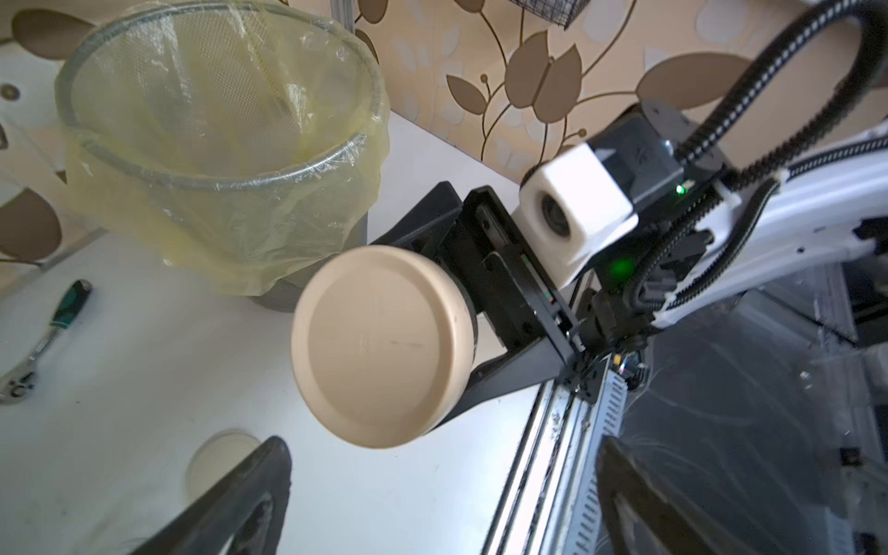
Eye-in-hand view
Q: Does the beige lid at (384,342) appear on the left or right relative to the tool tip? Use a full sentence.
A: Measured against the claw, the beige lid at (384,342) lies left.
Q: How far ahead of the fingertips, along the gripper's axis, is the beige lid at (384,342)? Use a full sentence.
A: Ignoring sideways offset, the beige lid at (384,342) is ahead of the fingertips along the tool axis by 4.1 cm.
